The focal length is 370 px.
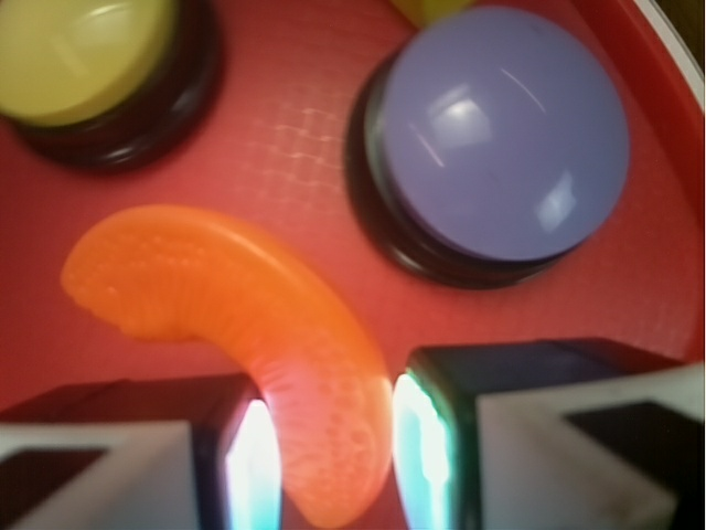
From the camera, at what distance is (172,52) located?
0.105 meters

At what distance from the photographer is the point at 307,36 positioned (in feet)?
0.427

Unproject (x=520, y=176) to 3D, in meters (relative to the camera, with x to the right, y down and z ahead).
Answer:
(0.049, -0.025, 0.095)

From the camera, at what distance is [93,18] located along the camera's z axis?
9.4 centimetres

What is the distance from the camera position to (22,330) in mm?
127

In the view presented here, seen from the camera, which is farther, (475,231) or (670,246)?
(670,246)

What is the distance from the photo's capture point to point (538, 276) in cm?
12.8

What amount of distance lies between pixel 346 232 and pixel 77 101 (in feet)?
0.295

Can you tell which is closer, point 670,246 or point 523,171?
point 523,171

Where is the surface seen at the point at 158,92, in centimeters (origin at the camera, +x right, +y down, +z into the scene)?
(-5.4, -5.5, 10.8)

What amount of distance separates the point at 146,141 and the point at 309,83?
0.060 meters

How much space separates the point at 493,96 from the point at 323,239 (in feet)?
0.221

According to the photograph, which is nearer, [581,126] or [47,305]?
[581,126]

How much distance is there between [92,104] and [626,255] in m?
0.185

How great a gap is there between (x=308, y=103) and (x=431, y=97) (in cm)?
5.1

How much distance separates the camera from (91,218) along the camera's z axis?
12.8cm

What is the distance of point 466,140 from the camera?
3.75 inches

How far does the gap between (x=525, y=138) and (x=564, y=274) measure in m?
0.059

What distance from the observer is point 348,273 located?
0.128 metres

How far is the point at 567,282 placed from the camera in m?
0.128

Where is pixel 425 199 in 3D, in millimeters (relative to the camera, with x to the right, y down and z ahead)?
(24, -19, 96)
